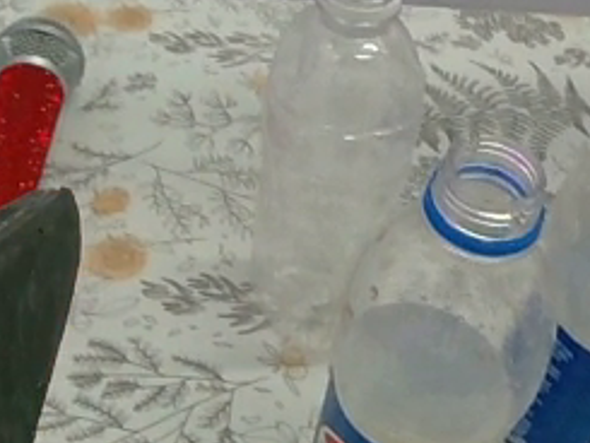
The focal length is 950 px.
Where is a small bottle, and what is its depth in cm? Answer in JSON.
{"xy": [347, 80], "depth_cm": 35.8}
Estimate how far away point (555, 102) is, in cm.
63.0
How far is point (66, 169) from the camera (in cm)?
52.1
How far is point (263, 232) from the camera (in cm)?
42.3
